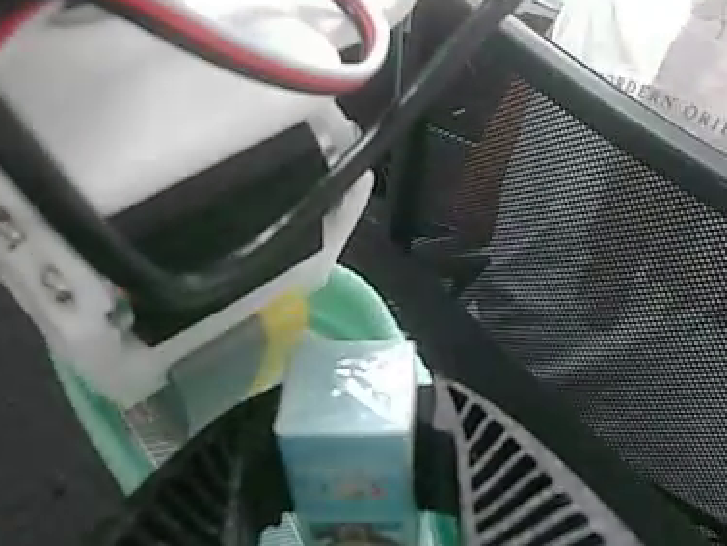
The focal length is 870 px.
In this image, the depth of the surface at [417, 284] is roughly 58.2cm.
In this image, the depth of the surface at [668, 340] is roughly 60.2cm.
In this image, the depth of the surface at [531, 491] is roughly 10.3cm.
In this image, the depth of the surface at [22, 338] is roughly 38.5cm.
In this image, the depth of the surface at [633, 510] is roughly 44.6cm.
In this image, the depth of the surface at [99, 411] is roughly 17.5cm.
